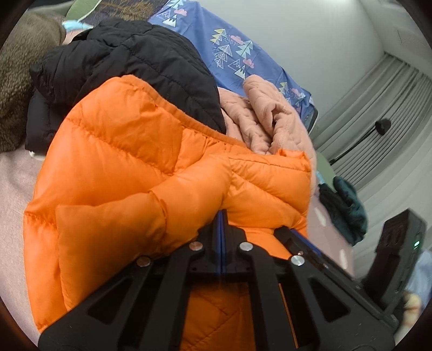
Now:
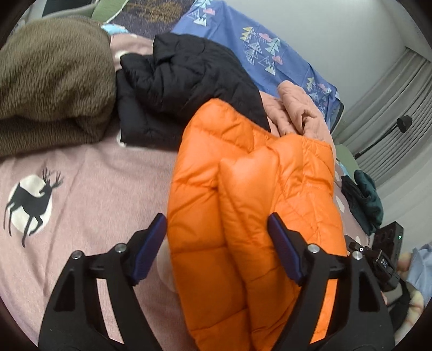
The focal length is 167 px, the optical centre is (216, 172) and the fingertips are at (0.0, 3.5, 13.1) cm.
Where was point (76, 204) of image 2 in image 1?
out of view
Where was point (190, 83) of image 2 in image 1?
[92, 56]
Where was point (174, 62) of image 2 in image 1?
[88, 37]
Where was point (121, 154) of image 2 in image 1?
[27, 165]
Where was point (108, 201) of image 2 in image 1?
[4, 229]
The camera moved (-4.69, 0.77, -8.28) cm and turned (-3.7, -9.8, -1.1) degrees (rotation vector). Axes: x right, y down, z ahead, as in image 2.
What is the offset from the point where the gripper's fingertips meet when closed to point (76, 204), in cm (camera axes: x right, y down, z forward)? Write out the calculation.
Match in image 1: out of view, so can't triangulate
Depth by eye ≈ 13.5 cm
Right of the camera ≈ -16.0 cm
Down from the camera ≈ 3.6 cm
Offset = (right, down, depth) - fingertips = (-16.0, 3.6, 13.5) - (0.0, 3.5, 13.1) = (-16.0, 0.1, 0.4) cm
Between the fingers? no
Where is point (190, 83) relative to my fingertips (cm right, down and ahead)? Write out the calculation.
Match in image 1: (92, 56)
Lens distortion: too large to triangulate
Depth by eye ≈ 16.4 cm
Right of the camera ≈ -2.9 cm
Down from the camera ≈ -9.9 cm
Offset = (right, down, depth) - fingertips = (-2.9, -9.9, 16.4) - (0.0, 3.5, 13.1) = (-2.9, -13.4, 3.3) cm
Between the fingers? no
